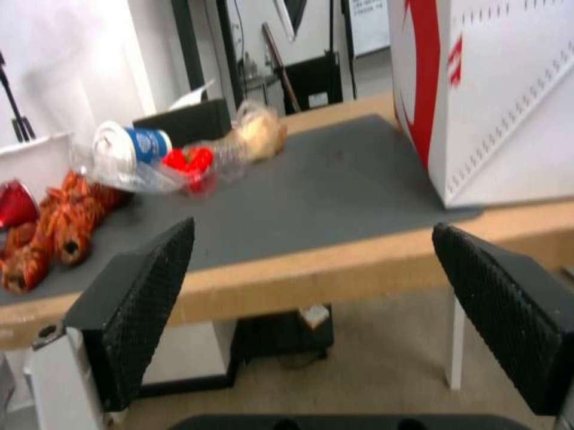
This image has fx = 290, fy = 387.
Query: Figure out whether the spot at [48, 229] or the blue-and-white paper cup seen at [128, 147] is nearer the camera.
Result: spot at [48, 229]
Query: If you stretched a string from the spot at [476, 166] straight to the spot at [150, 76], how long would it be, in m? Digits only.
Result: 0.876
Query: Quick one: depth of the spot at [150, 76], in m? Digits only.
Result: 0.837
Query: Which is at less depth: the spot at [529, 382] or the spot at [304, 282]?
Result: spot at [529, 382]
